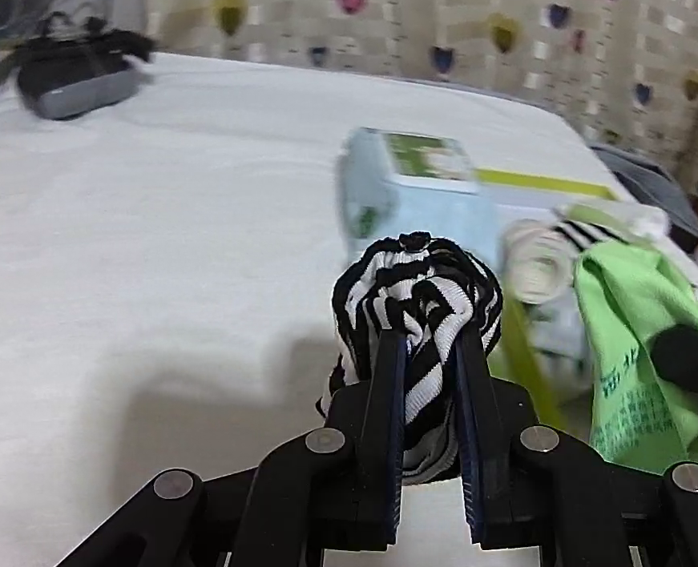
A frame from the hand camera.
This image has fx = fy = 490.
The spot at pixel (580, 463) vs the spot at pixel (683, 395): is the first one farther from the camera?
A) No
B) Yes
A) No
Give me the depth of the black-and-white striped cloth at (417, 290).
A) 13 centimetres
B) 7 centimetres
A) 13 centimetres
How far back from the spot at pixel (653, 484) is the spot at pixel (385, 253) along the optical axis?
A) 15 centimetres
B) 8 centimetres
B) 8 centimetres
Is the camera closer to the spot at pixel (90, 203) than to the spot at pixel (627, 115)?
A) No
B) Yes
B) Yes
